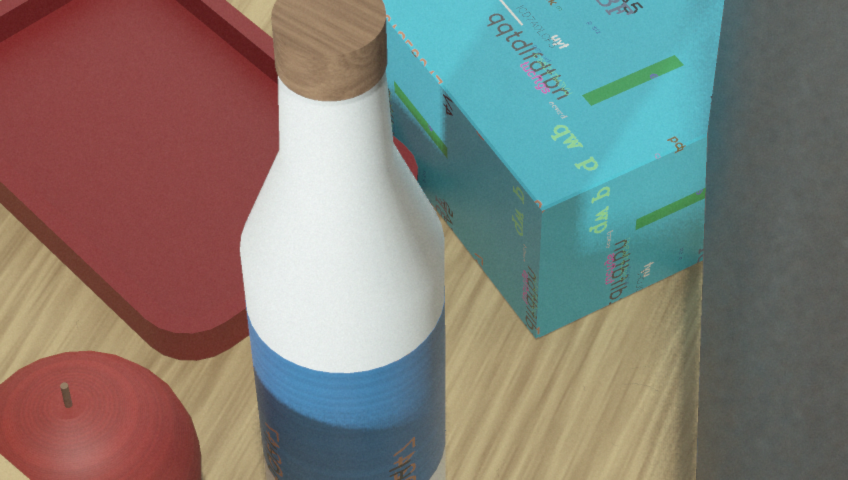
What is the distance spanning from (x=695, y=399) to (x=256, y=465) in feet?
0.512

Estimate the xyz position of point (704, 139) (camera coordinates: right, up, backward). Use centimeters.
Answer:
(9.7, 3.5, -76.4)

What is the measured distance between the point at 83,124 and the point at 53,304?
8.7 cm

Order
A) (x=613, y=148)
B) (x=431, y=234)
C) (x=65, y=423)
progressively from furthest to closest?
(x=613, y=148) > (x=65, y=423) > (x=431, y=234)

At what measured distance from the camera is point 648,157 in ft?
2.481

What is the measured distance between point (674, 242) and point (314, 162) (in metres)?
0.236

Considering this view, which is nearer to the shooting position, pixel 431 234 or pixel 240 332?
pixel 431 234

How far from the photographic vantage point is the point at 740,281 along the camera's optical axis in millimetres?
490

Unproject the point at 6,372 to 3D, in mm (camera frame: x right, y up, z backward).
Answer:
(-149, -47, -790)

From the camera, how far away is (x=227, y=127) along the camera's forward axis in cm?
86.2

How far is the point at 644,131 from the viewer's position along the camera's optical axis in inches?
30.08

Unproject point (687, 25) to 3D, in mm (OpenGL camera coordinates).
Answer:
(95, 77, -797)

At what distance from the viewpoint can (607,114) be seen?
76.9cm

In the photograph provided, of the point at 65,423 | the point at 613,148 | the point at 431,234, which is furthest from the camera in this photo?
the point at 613,148

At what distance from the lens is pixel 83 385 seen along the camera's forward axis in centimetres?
69.9

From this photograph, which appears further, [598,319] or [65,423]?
[598,319]

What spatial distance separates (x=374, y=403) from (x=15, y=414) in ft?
0.391

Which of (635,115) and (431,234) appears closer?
(431,234)

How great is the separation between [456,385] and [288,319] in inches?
6.40

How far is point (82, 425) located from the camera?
68.9cm

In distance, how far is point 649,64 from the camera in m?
0.785

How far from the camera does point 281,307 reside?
0.631 meters

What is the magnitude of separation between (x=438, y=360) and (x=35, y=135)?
0.256 m
